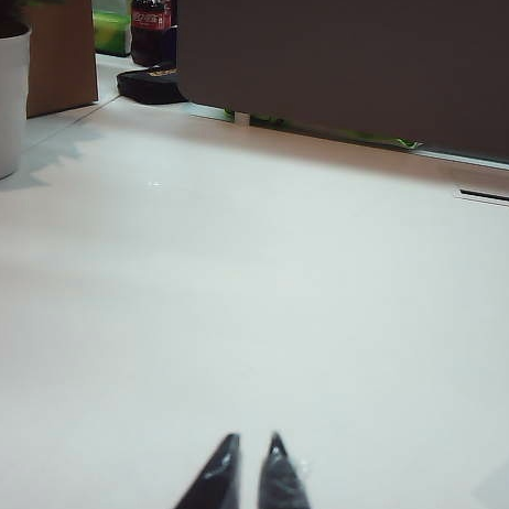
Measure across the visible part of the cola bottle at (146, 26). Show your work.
Real size ≈ 7.5 cm
Edges: (131, 26), (169, 26)
Apparent size = 169 − 131 = 38 px
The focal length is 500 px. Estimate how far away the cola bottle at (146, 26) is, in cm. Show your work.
Depth = focal length × real size ÷ apparent size = 500 × 7.5 ÷ 38 = 98.7 cm
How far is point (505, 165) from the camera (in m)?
0.813
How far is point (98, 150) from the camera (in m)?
0.626
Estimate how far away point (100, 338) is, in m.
0.343
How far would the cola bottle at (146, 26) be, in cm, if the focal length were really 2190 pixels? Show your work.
Depth = focal length × real size ÷ apparent size = 2190 × 7.5 ÷ 38 = 432.2 cm
